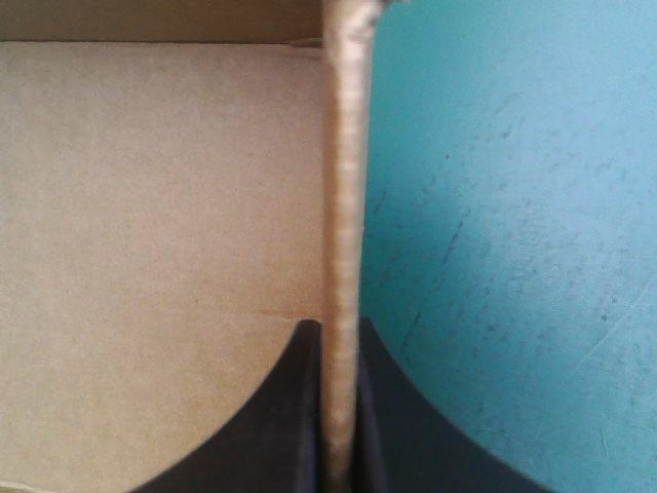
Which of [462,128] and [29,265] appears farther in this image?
[462,128]

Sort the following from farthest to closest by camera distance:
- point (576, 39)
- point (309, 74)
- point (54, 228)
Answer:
point (576, 39)
point (54, 228)
point (309, 74)

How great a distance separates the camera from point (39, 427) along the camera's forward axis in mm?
220

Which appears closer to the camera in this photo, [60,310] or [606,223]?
[60,310]

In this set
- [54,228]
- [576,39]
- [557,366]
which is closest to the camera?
[54,228]

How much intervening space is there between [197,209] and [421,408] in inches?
5.14

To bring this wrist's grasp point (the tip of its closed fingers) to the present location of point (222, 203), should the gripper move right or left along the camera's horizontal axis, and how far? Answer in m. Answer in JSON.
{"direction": "left", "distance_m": 0.040}

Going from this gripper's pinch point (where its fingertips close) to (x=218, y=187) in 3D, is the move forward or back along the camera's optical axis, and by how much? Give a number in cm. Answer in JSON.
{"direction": "forward", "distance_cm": 6.5}

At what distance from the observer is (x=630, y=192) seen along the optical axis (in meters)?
0.25

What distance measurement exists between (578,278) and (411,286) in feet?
0.27

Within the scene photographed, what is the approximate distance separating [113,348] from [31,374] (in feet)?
0.14

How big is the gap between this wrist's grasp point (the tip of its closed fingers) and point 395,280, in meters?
0.17

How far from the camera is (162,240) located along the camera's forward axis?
0.20 metres

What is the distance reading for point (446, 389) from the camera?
26.4 centimetres

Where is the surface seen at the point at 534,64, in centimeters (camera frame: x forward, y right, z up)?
(28.1, 11.4, 8.7)

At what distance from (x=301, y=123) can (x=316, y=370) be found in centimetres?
10.6

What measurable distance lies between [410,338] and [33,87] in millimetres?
209

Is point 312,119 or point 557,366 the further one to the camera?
point 557,366

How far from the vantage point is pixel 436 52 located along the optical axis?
0.30m

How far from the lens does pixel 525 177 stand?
27.1 centimetres

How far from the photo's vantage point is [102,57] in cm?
18.8

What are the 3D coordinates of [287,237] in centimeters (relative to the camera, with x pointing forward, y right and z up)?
(18.6, -1.4, -0.6)

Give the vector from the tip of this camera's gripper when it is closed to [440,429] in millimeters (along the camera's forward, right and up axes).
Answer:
(-47, 15, 2)

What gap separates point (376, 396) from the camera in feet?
0.28

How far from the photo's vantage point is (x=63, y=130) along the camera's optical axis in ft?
0.64

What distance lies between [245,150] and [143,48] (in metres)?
0.05

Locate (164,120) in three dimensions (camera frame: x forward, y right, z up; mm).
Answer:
(187, -60, 37)
